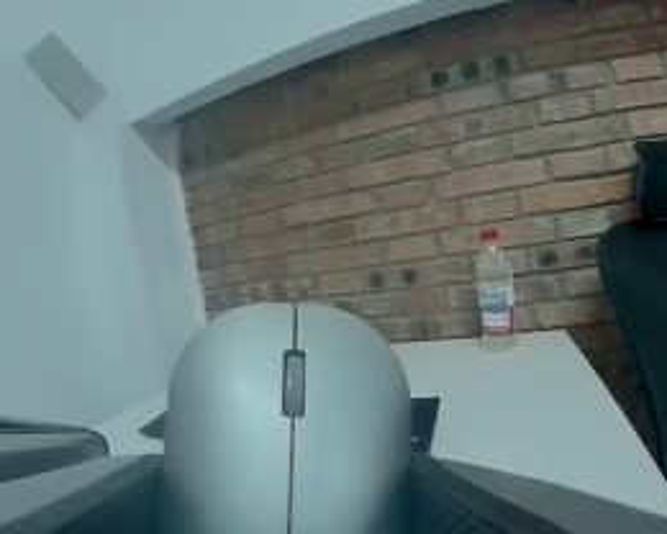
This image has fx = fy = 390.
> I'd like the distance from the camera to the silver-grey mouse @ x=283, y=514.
Around 7.3 cm.
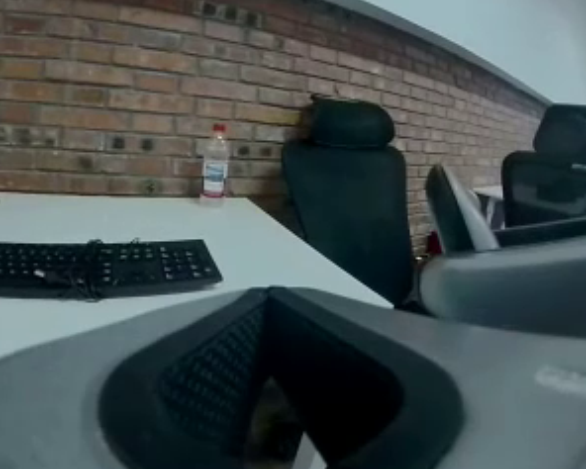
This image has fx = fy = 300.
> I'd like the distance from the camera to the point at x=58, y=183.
Around 64.1 cm.
